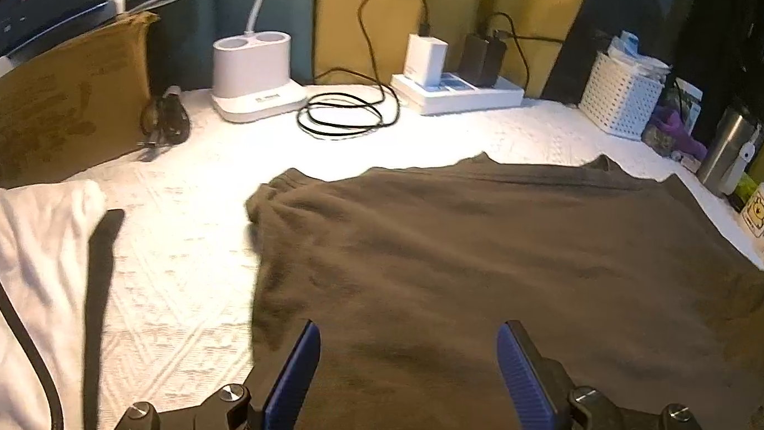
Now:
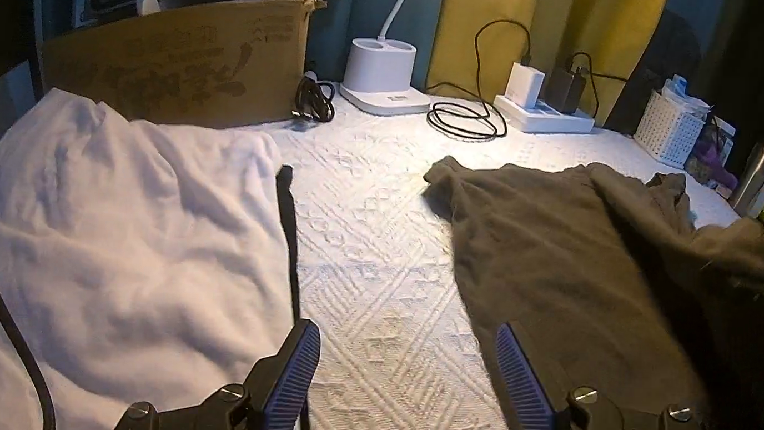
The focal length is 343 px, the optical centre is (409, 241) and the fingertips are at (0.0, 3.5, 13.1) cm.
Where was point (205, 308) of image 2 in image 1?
[20, 387]
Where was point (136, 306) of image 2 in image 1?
out of view
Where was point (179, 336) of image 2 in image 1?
[7, 412]
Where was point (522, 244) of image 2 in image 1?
[345, 291]
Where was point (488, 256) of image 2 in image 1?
[300, 308]
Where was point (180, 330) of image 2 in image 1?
[7, 407]
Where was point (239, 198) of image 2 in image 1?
[56, 265]
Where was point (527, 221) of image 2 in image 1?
[368, 252]
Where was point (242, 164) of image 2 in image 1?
[61, 226]
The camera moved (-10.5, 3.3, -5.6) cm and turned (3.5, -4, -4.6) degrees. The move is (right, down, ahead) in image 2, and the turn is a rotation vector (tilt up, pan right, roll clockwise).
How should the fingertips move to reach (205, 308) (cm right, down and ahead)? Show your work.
In image 1: (20, 387)
Lens distortion: too large to triangulate
Depth ≈ 13.4 cm
Right of the camera ≈ -9.3 cm
Down from the camera ≈ 3.0 cm
From the fingertips = (right, down, depth) - fingertips = (-9.3, 3.0, 13.4) - (0.0, 3.5, 13.1) = (-9.3, -0.5, 0.3) cm
Is that point where the fingertips would close? no
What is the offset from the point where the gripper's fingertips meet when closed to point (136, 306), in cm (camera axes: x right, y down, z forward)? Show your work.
In image 1: out of view, so can't triangulate
Depth ≈ 11.4 cm
Right of the camera ≈ -12.0 cm
Down from the camera ≈ 2.9 cm
From the fingertips = (right, down, depth) - fingertips = (-12.0, 2.9, 11.4) - (0.0, 3.5, 13.1) = (-12.0, -0.6, -1.7) cm
Is that point where the fingertips would close? no
